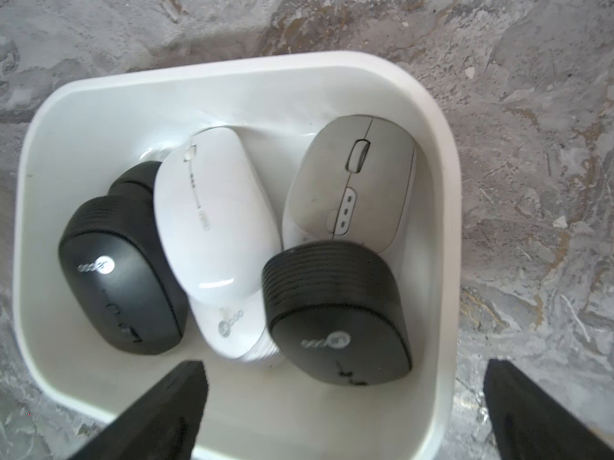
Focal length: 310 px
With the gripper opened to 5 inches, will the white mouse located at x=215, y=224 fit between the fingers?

yes

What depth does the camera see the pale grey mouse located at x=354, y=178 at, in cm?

Roughly 15.1 centimeters.

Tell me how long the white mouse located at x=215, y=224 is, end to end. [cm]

11.6 centimeters, roughly.

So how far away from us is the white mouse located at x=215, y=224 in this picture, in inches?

I'd estimate 6.2 inches.

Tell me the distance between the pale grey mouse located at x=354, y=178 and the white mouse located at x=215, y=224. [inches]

approx 2.9 inches

